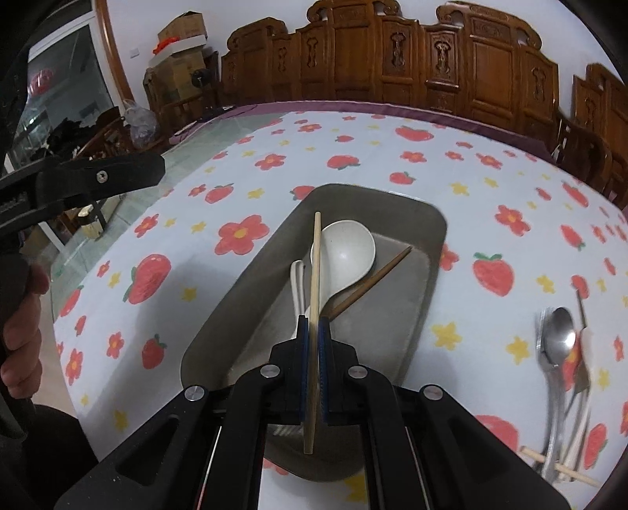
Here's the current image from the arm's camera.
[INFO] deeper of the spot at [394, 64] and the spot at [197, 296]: the spot at [394, 64]
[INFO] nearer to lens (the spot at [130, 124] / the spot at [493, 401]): the spot at [493, 401]
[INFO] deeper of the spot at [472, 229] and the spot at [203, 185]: the spot at [203, 185]
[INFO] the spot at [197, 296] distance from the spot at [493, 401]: 11.1 inches
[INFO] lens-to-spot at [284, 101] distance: 48.2 inches
